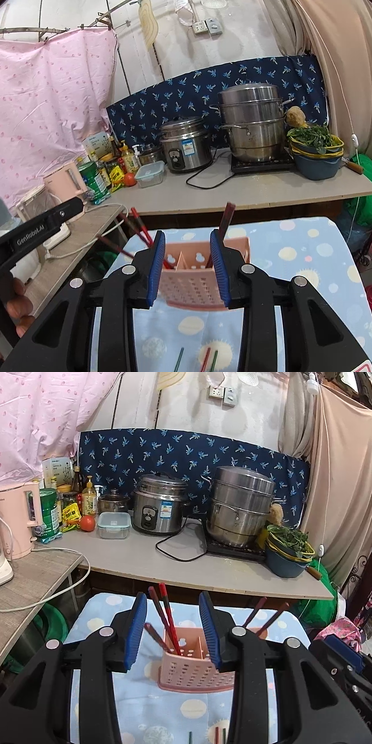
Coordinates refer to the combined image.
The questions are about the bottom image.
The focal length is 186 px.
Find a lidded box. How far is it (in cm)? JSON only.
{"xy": [113, 525], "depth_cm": 74.4}
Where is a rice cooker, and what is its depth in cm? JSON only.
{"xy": [159, 505], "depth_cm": 78.4}
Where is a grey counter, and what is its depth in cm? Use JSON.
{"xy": [141, 551], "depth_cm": 72.0}
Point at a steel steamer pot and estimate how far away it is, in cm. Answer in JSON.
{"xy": [241, 509], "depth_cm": 67.7}
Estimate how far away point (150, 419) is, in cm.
94.6
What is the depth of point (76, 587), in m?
0.718
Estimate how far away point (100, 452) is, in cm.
96.7
